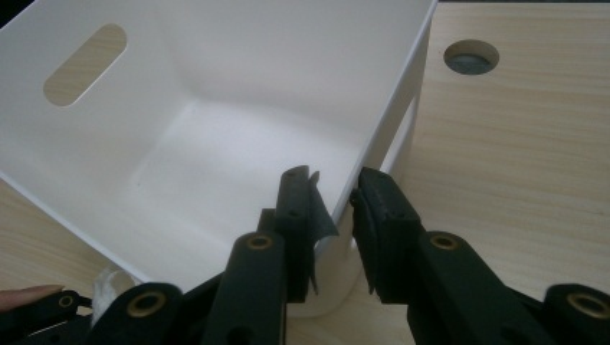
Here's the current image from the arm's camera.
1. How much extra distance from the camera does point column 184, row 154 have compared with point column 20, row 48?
about 8.1cm
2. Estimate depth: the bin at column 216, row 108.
about 31.7cm
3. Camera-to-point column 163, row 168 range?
about 29.6cm
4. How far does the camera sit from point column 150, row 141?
about 30.4cm
